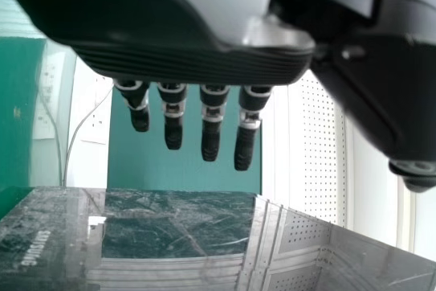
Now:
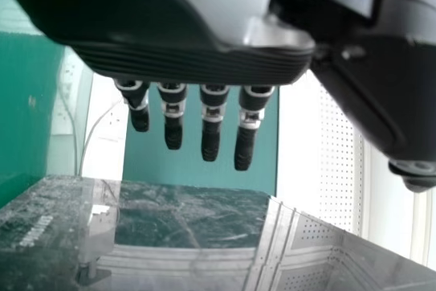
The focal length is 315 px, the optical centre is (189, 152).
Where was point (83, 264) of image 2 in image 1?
[91, 280]
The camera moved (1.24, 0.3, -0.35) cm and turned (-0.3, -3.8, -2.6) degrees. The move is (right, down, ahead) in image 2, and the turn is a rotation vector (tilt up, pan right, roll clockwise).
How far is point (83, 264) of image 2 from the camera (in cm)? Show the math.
Same point in image 1: (91, 280)
Lens distortion: too large to triangulate
Depth by eye ≈ 13.9 cm
